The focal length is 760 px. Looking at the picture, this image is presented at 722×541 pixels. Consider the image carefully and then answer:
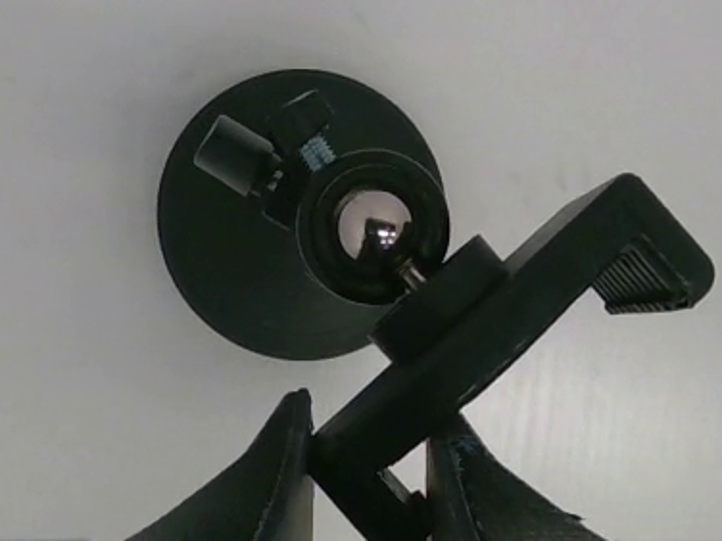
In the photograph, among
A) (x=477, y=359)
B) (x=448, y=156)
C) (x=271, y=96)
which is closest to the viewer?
(x=477, y=359)

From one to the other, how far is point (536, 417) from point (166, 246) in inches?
6.62

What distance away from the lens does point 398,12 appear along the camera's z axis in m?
0.316

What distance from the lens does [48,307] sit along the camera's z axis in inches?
12.19

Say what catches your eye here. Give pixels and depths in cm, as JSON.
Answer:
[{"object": "clamp", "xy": [534, 296], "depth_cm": 12.1}, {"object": "black pole stand", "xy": [275, 267], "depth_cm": 30.0}]

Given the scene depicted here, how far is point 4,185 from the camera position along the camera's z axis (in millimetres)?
310

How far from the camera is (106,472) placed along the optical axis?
12.19 inches

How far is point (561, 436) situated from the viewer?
0.316 metres

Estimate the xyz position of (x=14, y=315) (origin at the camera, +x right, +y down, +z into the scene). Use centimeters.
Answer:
(-14.1, 1.9, 30.9)

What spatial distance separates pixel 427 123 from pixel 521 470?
15.2 cm

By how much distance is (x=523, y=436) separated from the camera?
315 millimetres

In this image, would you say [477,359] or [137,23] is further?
[137,23]

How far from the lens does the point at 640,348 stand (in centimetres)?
31.8

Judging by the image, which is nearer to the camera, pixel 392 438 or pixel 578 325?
pixel 392 438

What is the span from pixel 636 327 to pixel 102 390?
226mm

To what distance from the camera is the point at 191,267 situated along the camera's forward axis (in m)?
0.301

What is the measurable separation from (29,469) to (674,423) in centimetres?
27.3

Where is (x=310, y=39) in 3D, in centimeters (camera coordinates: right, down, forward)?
(-2.0, -9.4, 31.5)
